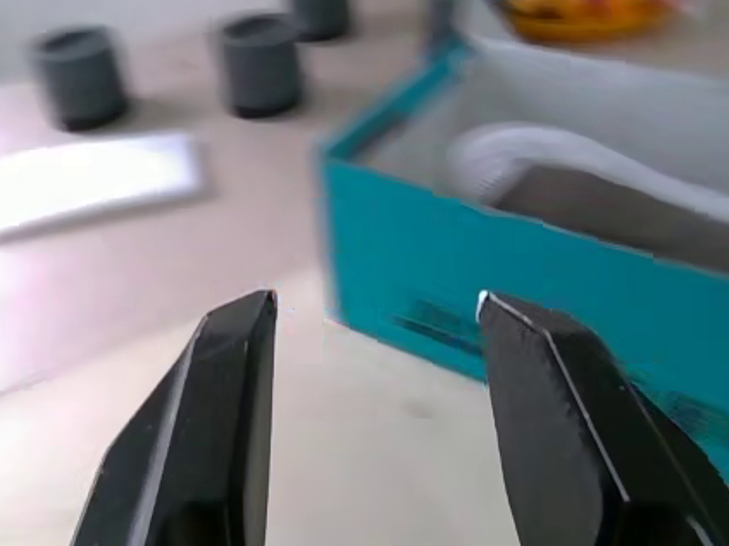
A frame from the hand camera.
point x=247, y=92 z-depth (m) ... 0.436
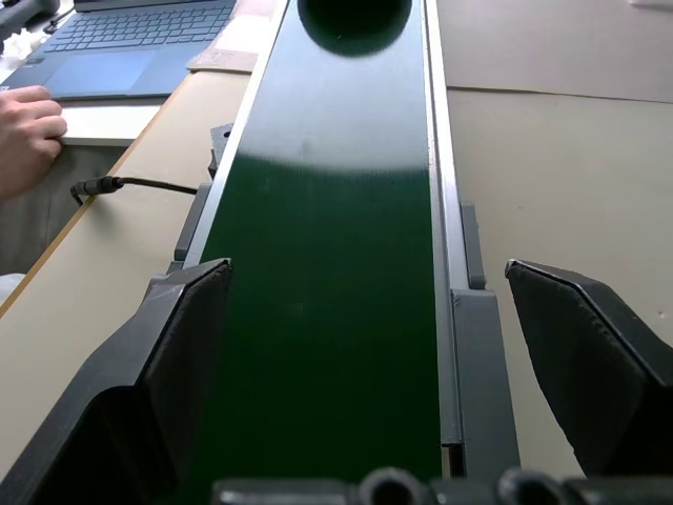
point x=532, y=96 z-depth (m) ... 0.280
